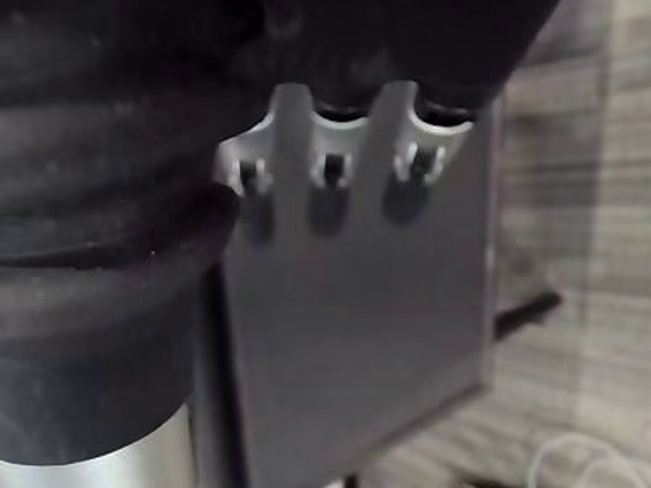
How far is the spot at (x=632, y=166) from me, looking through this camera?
23.5 inches.

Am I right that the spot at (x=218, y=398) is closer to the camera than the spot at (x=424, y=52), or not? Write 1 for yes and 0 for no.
0

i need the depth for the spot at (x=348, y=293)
14.0 inches, roughly.

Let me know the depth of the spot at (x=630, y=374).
I'd say 24.7 inches.

